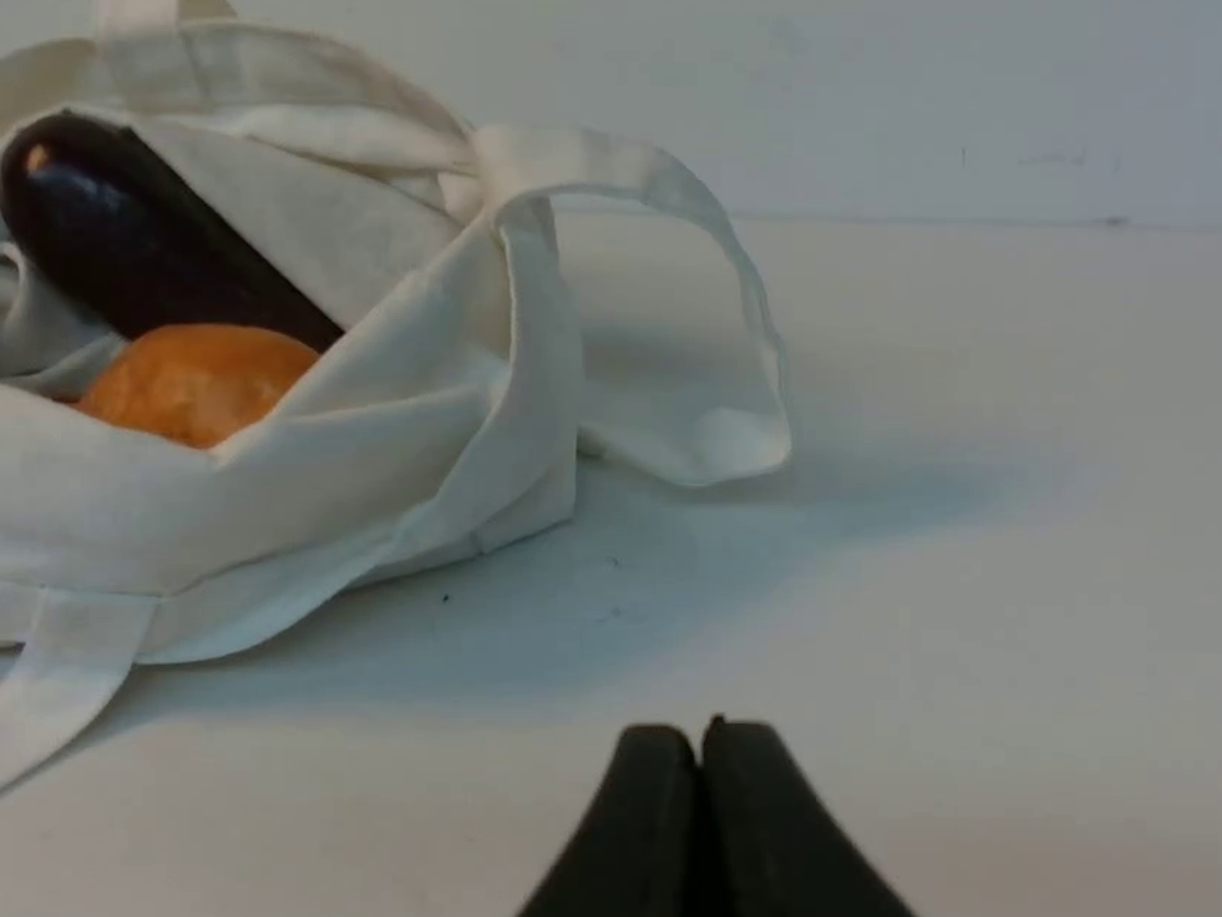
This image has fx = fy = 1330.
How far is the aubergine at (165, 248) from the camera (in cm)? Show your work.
True size: about 4.2 cm
Edge pixels: (101, 317), (207, 204)
Apparent size = sqrt((207 - 101)^2 + (317 - 204)^2) = 155 px
Distance = focal length * true size / apparent size = 1330 * 4.2 / 155 = 36.0 cm
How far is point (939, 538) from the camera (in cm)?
38.0
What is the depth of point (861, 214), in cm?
55.6
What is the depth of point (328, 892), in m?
0.278
